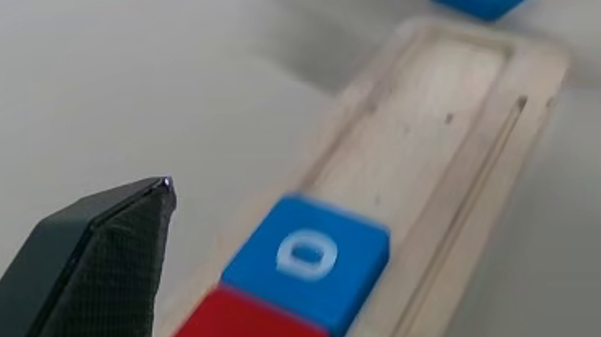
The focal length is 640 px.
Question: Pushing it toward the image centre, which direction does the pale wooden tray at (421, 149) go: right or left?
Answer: Left.

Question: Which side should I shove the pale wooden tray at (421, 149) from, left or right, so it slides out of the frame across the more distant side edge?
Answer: Right.

